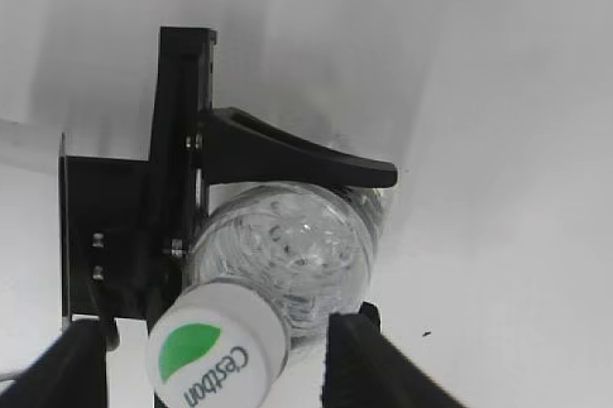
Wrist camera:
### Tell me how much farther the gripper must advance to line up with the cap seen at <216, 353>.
1.6 centimeters

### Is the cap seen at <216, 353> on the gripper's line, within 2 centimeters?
yes

